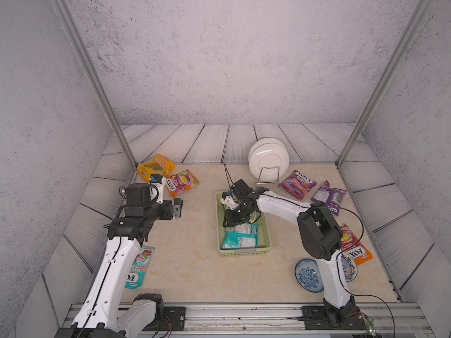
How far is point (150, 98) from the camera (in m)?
0.977
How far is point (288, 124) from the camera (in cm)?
107.7
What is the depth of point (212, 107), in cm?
101.0
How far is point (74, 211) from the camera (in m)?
0.781
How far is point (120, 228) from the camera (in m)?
0.517
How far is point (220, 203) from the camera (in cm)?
92.6
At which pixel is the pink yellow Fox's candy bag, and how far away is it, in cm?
(176, 183), 112.1 cm
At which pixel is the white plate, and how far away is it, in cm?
(269, 157), 104.0 cm
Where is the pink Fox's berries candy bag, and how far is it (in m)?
(297, 184), 1.110 m
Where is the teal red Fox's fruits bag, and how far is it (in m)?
(136, 274), 0.826 m
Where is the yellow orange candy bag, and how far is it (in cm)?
(160, 165), 117.4 cm
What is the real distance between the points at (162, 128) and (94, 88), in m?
0.322
